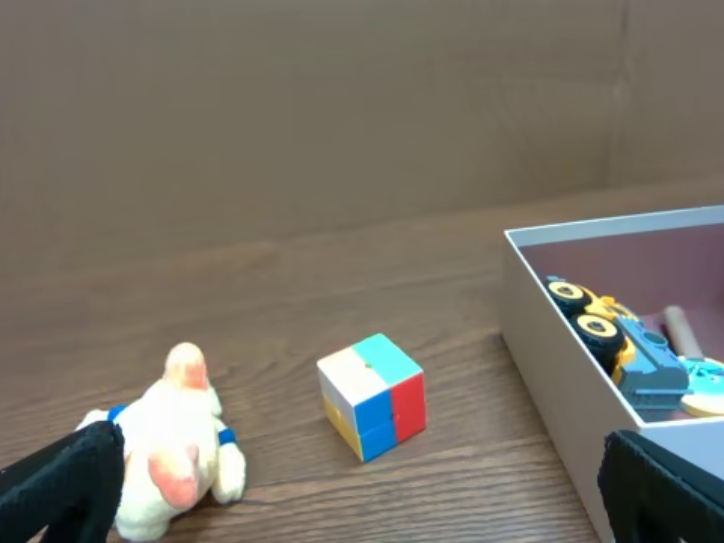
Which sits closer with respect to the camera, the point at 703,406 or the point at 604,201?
the point at 703,406

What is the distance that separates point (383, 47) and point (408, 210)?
19.1cm

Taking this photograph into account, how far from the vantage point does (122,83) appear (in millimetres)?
508

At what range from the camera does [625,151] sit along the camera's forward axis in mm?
616

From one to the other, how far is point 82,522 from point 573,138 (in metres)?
0.64

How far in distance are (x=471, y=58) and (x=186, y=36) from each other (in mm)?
304

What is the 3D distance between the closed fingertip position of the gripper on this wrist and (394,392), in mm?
193

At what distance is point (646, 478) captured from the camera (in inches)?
3.15

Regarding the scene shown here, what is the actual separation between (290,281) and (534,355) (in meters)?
0.27

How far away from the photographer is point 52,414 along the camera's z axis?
0.37 meters

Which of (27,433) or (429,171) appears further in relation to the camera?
(429,171)

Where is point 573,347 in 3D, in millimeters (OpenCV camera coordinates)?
(106, 38, 244)

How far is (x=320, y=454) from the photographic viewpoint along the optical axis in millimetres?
306

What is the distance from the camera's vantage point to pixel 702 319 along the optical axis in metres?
0.38

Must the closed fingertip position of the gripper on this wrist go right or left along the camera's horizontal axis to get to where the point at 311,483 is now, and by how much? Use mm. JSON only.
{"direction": "left", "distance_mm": 30}

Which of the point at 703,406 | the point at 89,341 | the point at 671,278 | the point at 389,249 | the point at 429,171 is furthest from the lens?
the point at 429,171

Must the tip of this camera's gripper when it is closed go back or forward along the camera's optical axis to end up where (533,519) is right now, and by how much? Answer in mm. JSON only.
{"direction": "forward", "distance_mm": 158}

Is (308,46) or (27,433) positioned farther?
(308,46)

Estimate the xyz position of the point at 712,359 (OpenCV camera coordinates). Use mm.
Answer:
(245, 62, 338)

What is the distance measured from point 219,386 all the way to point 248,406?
0.04 metres

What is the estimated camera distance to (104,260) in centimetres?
59.6

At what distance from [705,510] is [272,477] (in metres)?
0.27

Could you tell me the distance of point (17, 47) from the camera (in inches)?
18.96

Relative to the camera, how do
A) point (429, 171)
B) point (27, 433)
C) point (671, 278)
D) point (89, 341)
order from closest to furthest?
point (27, 433), point (671, 278), point (89, 341), point (429, 171)

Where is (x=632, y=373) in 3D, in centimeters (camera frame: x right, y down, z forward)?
(15.0, 5.6, 26.8)

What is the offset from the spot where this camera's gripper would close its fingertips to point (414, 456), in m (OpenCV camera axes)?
(0.032, 0.078, 0.202)

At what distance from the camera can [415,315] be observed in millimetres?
428
